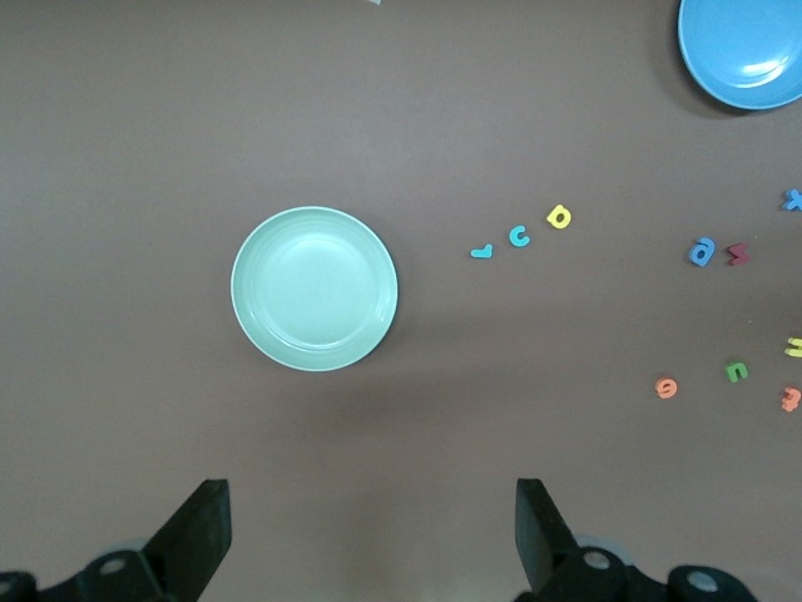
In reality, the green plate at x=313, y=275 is 0.20 m wide.
